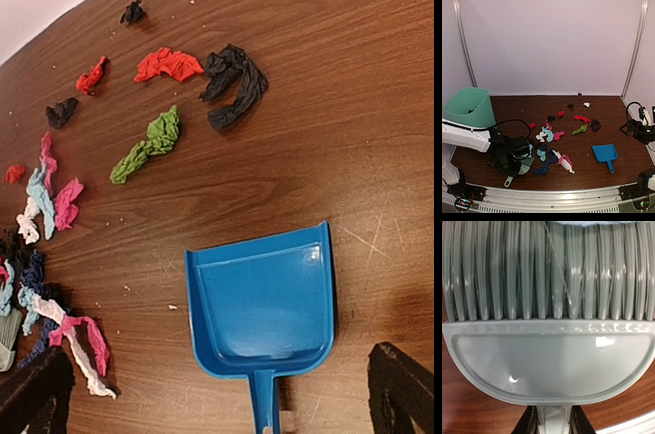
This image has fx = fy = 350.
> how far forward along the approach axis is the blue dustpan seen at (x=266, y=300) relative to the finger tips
14.7 centimetres from the fingertips.
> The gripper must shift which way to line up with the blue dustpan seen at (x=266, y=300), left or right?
Going by the photo, right.
